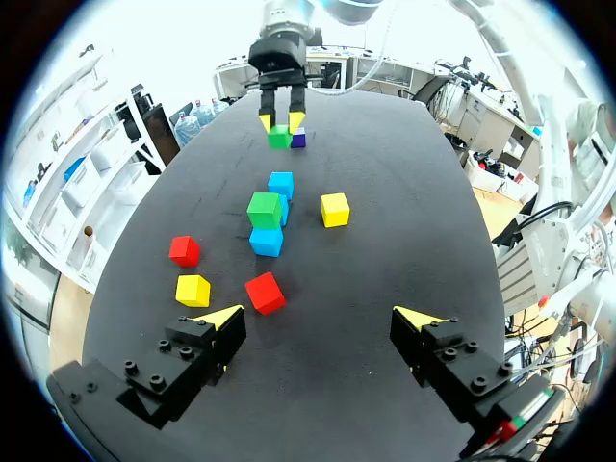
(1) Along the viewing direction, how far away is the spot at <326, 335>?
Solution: 19.2 centimeters.
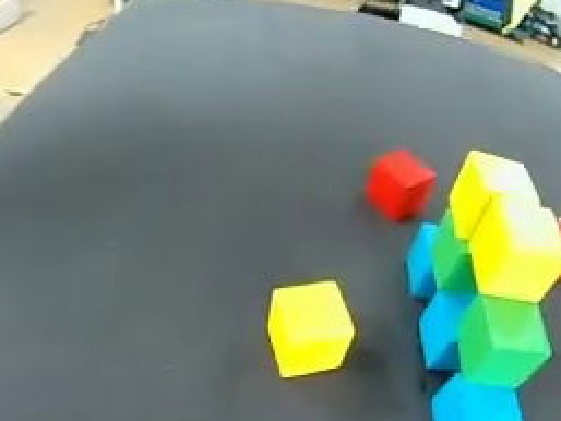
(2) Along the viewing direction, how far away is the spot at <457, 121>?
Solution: 41.6 centimeters.
